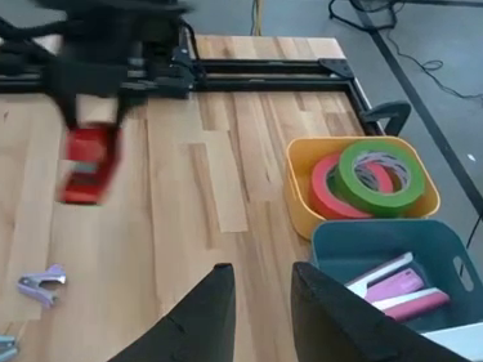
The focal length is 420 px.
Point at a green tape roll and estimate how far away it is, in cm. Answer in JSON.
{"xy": [387, 205], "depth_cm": 55.2}
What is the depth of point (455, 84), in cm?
240.9
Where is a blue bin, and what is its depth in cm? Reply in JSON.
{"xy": [354, 245], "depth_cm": 56.6}
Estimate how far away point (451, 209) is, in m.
1.817
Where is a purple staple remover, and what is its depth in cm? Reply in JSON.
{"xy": [54, 276], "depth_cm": 51.3}
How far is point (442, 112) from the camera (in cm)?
223.5
